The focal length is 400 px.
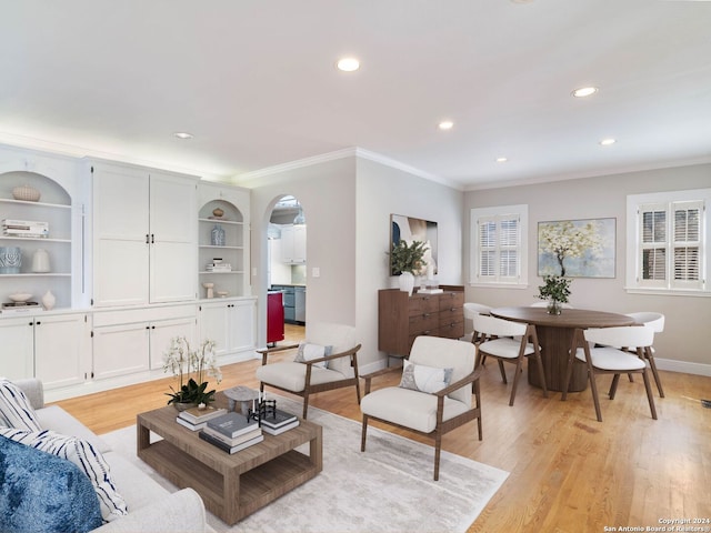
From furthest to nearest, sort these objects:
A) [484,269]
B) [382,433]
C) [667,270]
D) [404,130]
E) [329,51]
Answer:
[484,269] > [667,270] > [404,130] > [382,433] > [329,51]

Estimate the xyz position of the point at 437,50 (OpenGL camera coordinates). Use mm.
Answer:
(515, 1363, -2504)

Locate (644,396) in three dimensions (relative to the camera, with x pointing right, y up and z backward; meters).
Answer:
(3.04, -1.37, -4.18)

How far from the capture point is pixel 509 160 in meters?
5.22

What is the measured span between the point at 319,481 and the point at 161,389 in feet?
8.92

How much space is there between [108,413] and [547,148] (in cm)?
541

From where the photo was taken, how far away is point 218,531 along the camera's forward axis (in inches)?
81.2

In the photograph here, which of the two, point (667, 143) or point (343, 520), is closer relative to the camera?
point (343, 520)

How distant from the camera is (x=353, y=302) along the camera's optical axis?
15.7 feet

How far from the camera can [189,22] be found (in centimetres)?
222

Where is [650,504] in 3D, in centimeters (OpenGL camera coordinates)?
(170, -137, -229)

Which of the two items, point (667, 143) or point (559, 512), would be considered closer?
point (559, 512)

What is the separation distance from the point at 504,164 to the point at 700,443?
3.71 metres

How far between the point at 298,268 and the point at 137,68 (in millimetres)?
7163

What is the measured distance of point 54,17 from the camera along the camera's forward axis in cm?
218

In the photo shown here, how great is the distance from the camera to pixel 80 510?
3.81 feet

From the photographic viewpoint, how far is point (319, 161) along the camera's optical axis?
5.06 meters

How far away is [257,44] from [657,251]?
5650mm

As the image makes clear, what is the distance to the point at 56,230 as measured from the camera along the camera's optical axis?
4457mm

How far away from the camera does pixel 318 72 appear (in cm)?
280

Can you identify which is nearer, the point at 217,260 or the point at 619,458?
the point at 619,458

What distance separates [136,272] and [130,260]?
0.15 m

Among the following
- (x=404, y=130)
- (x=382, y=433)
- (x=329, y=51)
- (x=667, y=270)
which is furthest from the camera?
(x=667, y=270)
